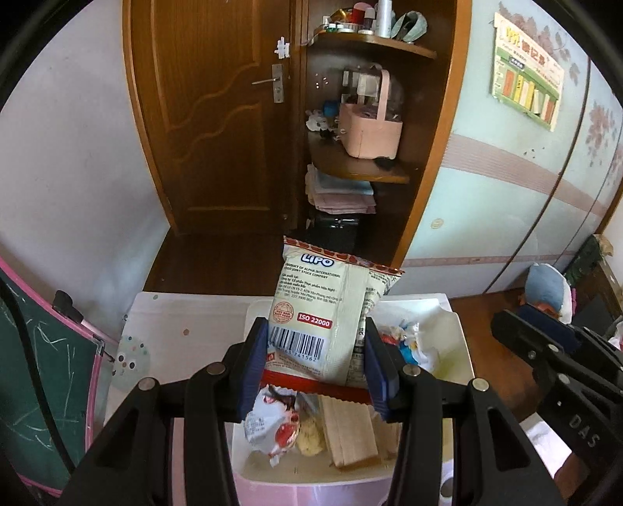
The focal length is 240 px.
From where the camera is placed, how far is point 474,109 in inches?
17.47

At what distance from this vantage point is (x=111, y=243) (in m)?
0.859

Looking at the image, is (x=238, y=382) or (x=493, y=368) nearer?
(x=238, y=382)

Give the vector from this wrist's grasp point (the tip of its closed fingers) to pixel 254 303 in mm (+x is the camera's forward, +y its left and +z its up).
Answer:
(196, 77, -21)

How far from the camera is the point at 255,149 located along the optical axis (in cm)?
110.4

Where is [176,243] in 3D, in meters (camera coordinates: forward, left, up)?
(1.458, 0.917, 0.144)

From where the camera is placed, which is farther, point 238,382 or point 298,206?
point 298,206

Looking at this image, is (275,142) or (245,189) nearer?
(275,142)

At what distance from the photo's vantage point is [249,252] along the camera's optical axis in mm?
1422

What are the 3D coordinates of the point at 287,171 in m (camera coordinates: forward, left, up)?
(1.213, 0.120, 0.493)

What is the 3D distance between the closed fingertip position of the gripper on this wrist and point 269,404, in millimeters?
178

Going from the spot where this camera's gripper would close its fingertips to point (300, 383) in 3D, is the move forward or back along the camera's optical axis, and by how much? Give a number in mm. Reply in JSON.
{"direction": "back", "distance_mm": 29}

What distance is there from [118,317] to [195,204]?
0.822 meters

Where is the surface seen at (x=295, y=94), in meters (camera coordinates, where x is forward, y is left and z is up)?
(0.900, 0.067, 0.780)

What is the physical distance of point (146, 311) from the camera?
400 millimetres

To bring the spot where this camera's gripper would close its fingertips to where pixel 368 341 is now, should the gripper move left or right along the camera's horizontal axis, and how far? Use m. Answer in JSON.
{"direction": "right", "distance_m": 0.026}

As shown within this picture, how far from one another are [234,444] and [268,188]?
1261 mm

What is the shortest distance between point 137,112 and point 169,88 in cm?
23.5

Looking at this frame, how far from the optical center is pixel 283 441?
217 millimetres

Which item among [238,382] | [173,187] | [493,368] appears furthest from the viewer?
[173,187]

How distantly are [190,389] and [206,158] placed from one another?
133.1 centimetres

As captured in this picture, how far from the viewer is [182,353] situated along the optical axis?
0.355 m

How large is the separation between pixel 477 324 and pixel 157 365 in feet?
4.923

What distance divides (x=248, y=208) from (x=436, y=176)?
1.075 m

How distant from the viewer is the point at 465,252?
0.919 metres

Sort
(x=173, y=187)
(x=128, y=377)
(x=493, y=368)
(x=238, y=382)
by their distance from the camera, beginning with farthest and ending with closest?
(x=173, y=187), (x=493, y=368), (x=128, y=377), (x=238, y=382)

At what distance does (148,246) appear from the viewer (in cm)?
120.8
